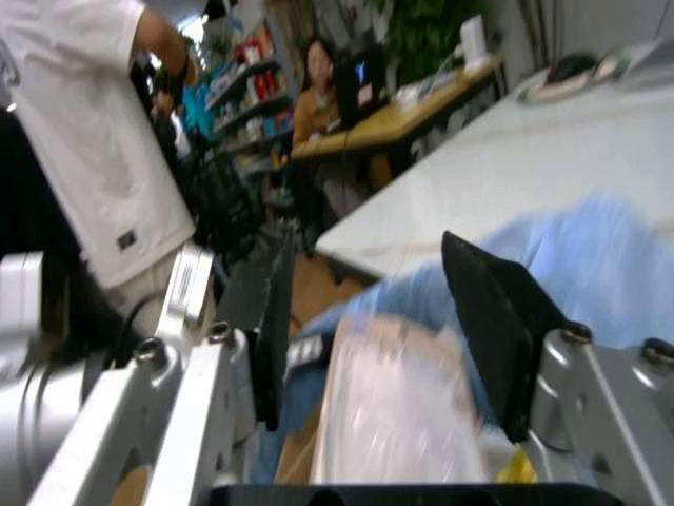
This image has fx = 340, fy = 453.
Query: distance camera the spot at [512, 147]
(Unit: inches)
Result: The spot at [512, 147] sits about 25.5 inches away.
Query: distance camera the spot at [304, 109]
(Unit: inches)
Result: The spot at [304, 109] sits about 87.9 inches away.
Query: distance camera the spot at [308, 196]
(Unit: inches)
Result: The spot at [308, 196] sits about 91.4 inches away.
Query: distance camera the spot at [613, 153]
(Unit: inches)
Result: The spot at [613, 153] sits about 18.8 inches away.
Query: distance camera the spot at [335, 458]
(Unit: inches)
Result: The spot at [335, 458] sits about 8.1 inches away.
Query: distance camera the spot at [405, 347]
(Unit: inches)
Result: The spot at [405, 347] sits about 10.3 inches away.
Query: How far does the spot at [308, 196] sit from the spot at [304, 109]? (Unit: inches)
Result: I'd say 16.8 inches.
